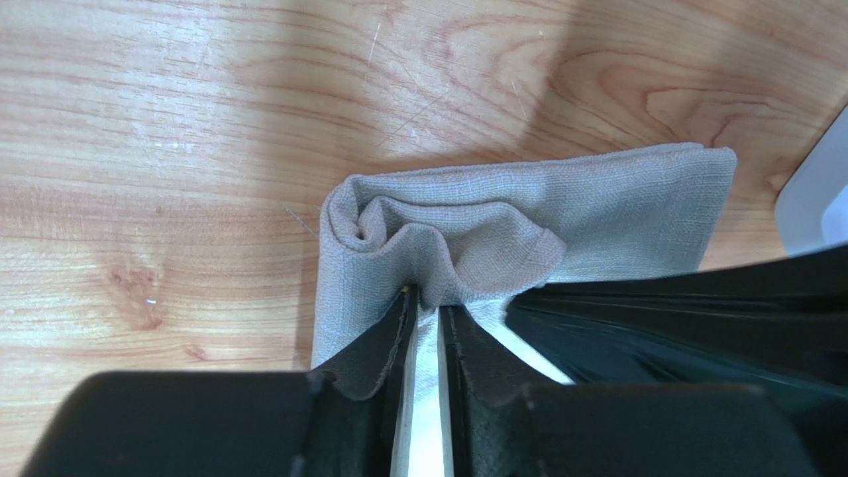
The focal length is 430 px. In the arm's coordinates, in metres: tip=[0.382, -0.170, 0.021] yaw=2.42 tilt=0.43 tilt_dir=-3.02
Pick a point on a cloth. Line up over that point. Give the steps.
Cloth: at (478, 232)
Going straight down, the gripper lands at: (420, 280)
Gap right in the picture ~ 0.018 m
Gap up in the picture ~ 0.022 m
Picture right, in the arm's axes = (cos(yaw), sin(yaw)) = (cos(2.42), sin(2.42)) = (-0.751, 0.661)
Picture up, in the arm's axes = (-sin(yaw), cos(yaw)) = (-0.661, -0.751)
Move = gap right * picture right + gap up * picture up = 0.018 * (-0.751, 0.661) + 0.022 * (-0.661, -0.751) = (-0.028, -0.005) m
Goal = tip + move = (0.382, -0.170) + (-0.028, -0.005) = (0.354, -0.175) m
Distance to move = sqrt((-0.028)**2 + (-0.005)**2) = 0.028 m
Lined up before moving (within 0.02 m)? 0.028 >= 0.02, so no
